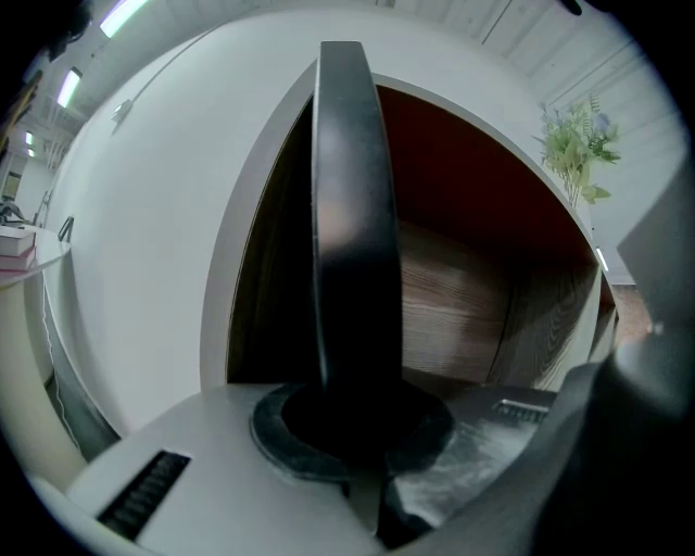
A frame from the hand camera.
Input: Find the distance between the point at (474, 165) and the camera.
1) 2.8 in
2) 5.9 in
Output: 1
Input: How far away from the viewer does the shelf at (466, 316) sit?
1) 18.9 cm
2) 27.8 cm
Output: 1
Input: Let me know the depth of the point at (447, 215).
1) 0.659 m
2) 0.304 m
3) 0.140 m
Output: 3
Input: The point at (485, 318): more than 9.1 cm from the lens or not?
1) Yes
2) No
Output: 1
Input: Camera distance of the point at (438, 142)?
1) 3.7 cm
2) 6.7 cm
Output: 2
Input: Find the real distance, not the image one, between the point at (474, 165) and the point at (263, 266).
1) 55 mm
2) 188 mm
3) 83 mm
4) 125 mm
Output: 4
